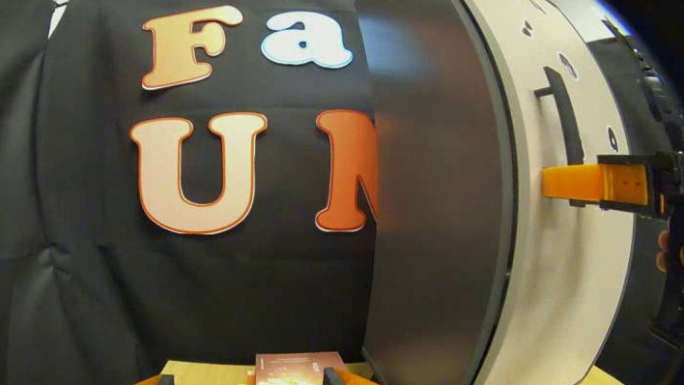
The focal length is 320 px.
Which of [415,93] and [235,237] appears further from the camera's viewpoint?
[235,237]

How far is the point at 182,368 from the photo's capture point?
58.2 cm

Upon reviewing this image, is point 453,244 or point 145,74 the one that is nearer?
point 453,244

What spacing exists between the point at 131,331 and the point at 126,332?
0.02m

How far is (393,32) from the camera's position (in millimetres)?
457

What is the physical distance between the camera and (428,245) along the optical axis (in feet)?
1.31

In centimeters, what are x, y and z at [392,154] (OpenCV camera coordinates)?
(8.9, -7.4, 52.7)

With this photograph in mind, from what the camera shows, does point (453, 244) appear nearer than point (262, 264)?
Yes

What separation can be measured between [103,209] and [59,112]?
33.4cm

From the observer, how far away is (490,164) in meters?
0.28

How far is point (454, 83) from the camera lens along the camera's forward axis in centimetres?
32.7

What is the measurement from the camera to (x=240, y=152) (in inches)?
26.95

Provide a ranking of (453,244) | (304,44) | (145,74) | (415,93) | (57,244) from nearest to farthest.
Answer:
(453,244) < (415,93) < (57,244) < (145,74) < (304,44)

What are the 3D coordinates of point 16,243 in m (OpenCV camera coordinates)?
(-0.701, 0.095, 0.398)

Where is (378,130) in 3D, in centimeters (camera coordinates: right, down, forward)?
(7.4, -13.5, 58.8)

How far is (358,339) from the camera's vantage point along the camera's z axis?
28.06 inches

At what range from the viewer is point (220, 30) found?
712mm

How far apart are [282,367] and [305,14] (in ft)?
3.27

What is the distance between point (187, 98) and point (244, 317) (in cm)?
63.2

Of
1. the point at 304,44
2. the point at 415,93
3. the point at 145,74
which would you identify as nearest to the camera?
the point at 415,93

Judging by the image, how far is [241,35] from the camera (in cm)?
72.7

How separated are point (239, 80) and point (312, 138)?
0.816ft

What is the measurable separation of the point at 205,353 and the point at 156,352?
153mm
